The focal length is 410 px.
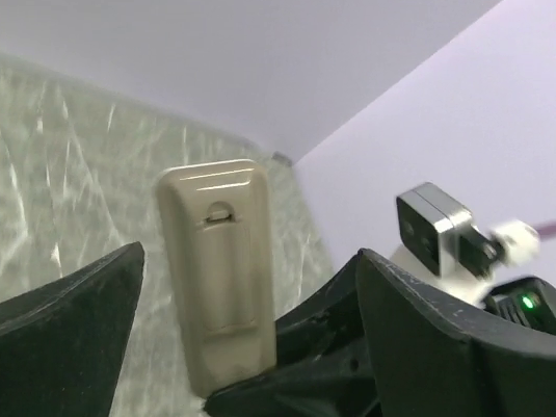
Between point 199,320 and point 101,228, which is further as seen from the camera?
point 101,228

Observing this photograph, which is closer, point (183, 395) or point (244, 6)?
point (183, 395)

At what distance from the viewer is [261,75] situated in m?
0.778

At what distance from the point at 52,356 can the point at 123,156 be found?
58.2 cm

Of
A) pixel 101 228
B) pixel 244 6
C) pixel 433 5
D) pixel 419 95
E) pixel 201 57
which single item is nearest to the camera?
pixel 101 228

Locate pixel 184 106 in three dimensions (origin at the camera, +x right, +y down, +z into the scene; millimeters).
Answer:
(-181, -197, 781)

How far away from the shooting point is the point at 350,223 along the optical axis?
3.121 ft

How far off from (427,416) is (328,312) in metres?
0.157

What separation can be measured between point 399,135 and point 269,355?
773mm

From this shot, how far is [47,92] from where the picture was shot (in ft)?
1.898

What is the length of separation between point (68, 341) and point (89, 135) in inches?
22.46

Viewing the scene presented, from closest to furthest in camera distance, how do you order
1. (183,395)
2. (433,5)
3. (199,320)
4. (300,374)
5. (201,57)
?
(199,320) < (300,374) < (183,395) < (201,57) < (433,5)

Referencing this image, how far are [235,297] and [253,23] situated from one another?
0.592 meters

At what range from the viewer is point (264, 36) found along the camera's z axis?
701 mm

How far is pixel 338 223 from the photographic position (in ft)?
3.186

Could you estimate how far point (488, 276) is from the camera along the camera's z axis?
0.733 ft

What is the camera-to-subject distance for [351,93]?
35.89 inches

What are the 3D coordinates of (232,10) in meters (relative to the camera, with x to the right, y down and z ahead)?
(-0.072, -0.312, 0.636)

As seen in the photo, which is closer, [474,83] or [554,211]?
[554,211]

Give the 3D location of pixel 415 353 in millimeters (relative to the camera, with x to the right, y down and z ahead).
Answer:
(32, 33, 95)

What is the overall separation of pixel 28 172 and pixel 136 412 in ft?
1.021

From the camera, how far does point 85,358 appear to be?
0.101 meters

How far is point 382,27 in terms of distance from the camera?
77.0cm
